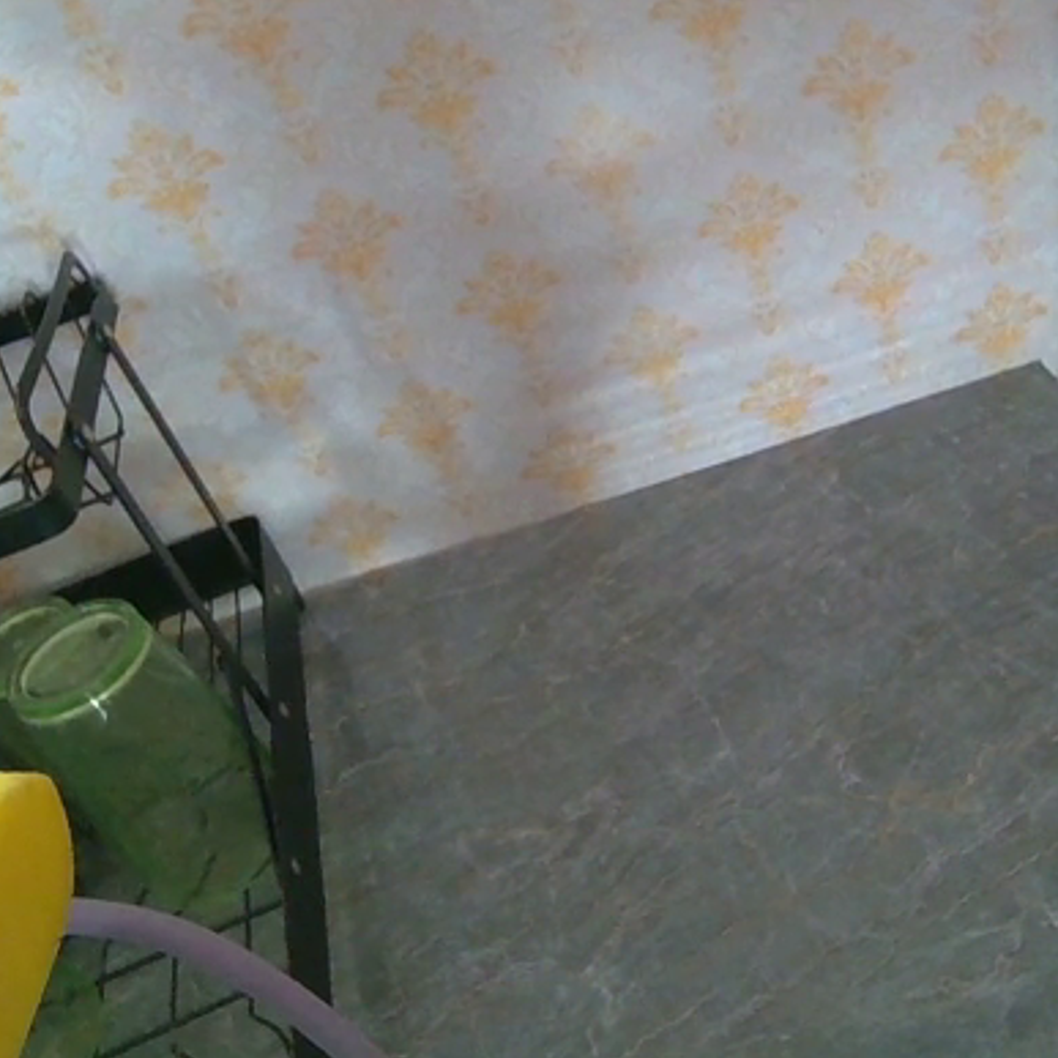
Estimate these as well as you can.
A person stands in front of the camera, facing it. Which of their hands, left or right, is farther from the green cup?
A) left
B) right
A) left
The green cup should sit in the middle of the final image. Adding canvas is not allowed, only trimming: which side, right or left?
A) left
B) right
B) right
